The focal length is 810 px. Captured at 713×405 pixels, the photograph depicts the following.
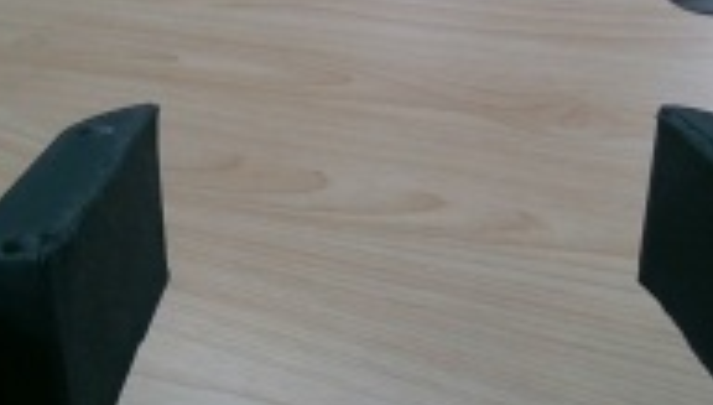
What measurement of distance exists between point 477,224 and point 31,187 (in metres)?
0.235

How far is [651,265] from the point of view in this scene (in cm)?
10.5

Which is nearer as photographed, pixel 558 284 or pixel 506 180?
pixel 558 284

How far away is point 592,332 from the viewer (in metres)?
0.265

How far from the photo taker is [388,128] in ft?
1.135

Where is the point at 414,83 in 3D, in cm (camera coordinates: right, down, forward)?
(2.6, -5.4, 36.3)

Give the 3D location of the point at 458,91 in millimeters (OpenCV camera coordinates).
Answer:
(45, -50, 354)

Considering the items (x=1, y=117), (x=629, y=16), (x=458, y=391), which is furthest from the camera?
(x=1, y=117)

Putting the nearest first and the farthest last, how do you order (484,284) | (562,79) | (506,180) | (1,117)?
(484,284), (506,180), (562,79), (1,117)

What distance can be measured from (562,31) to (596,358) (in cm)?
17.0

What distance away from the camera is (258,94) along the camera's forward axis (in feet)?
1.238

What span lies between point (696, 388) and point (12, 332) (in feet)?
0.732

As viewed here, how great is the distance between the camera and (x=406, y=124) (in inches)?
13.63

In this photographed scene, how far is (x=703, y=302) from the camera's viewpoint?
0.299 ft

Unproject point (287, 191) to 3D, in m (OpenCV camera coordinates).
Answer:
(-0.028, -0.005, 0.331)

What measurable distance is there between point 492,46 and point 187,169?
150 mm

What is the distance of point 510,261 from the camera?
11.35 inches

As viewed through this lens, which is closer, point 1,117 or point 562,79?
point 562,79

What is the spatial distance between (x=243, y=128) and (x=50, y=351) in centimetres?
29.6

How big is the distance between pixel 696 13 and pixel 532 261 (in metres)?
0.162

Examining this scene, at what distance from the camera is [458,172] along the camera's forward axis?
32.2 centimetres

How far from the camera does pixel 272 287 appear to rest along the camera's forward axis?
0.299m

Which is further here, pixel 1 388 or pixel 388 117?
pixel 388 117
